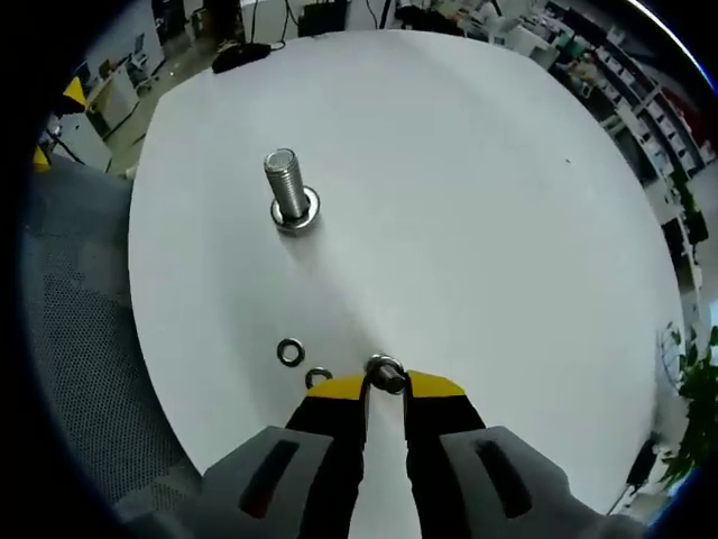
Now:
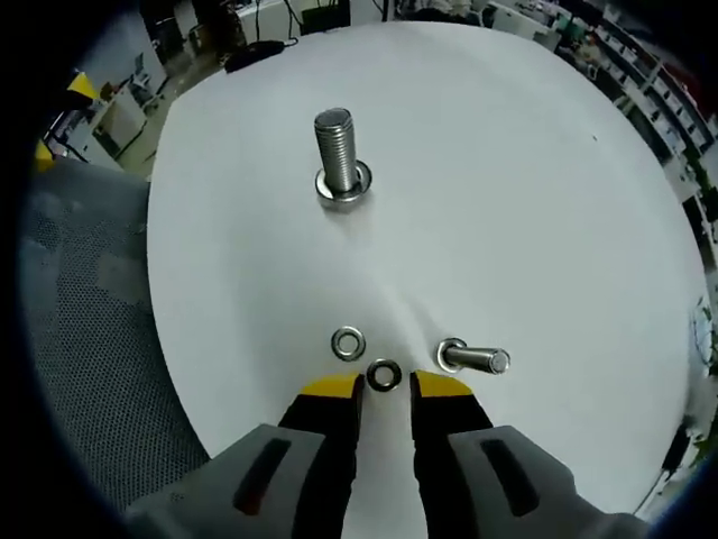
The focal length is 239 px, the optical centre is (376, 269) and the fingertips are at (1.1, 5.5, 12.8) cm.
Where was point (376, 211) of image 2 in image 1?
[324, 237]
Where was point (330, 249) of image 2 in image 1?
[281, 270]
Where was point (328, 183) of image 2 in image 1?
[281, 211]
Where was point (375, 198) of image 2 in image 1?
[325, 224]
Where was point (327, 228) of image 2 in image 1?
[280, 250]
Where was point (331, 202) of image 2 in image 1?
[284, 228]
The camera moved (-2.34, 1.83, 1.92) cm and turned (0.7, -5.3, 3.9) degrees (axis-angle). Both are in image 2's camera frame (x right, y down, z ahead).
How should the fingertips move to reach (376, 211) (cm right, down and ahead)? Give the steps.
Match in image 1: (324, 237)
Lens distortion: small
Without the rotation = (324, 237) rotated by (-0.7, 5.3, -3.9) degrees = (345, 243)
Parallax in y = 243 - 211 = 32 px
Pixels from centre = 243 - 269 = -26 px
Depth = (focal length × move down - pixels from centre × move ahead) / parallax = (239 × 1.83 - (-26) × 1.92) / 32 = (437.37 - (-49.92)) / 32 = 487.29 / 32 = 15.2 cm
Right of the camera = (x - centre x) × depth / focal length = (376 - 376) × 15.2 / 239 = 0.0 cm
Down from the camera = (y - centre y) × depth / focal length = (211 - 269) × 15.2 / 239 = -3.7 cm
From the fingertips = (right, down, depth) - fingertips = (0.0, -3.7, 15.2) - (1.1, 5.5, 12.8) = (-1.1, -9.2, 2.4) cm
Between the fingers? no
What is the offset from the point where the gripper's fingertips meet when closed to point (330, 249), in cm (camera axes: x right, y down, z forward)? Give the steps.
Match in image 1: (281, 270)
Lens distortion: small
Without the rotation = (281, 270) rotated by (-0.7, 5.3, -3.9) degrees = (306, 278)
Parallax in y = 278 - 249 = 29 px
Pixels from centre = 278 - 269 = 9 px
Depth = (focal length × move down - pixels from centre × move ahead) / parallax = (239 × 1.83 - 9 × 1.92) / 29 = (437.37 - 17.28) / 29 = 420.09 / 29 = 14.5 cm
Right of the camera = (x - centre x) × depth / focal length = (330 - 376) × 14.5 / 239 = -2.8 cm
Down from the camera = (y - centre y) × depth / focal length = (249 - 269) × 14.5 / 239 = -1.2 cm
From the fingertips = (right, down, depth) - fingertips = (-2.8, -1.2, 14.5) - (1.1, 5.5, 12.8) = (-3.9, -6.7, 1.7) cm
Between the fingers? no
